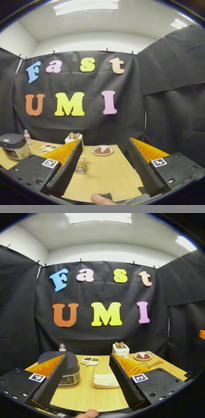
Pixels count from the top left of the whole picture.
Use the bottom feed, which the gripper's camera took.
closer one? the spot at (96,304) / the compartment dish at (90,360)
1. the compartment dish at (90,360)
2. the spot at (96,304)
1. the compartment dish at (90,360)
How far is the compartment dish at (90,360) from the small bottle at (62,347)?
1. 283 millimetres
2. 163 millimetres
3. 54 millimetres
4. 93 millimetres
1. 283 millimetres
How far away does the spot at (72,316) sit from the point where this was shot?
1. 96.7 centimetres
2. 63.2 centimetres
1. 96.7 centimetres
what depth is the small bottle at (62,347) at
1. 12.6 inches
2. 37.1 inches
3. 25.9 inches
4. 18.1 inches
3. 25.9 inches
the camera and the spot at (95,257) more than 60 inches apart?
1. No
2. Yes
1. No
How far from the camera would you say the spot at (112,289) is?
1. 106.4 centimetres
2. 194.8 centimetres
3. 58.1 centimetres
1. 106.4 centimetres
